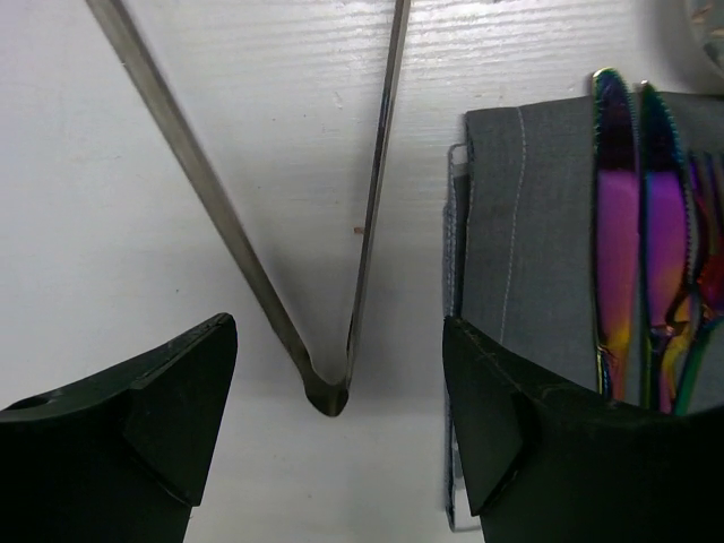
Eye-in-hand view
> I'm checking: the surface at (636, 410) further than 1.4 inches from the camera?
Yes
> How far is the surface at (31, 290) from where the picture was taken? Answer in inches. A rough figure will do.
Around 9 inches
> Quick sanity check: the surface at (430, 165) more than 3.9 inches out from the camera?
Yes
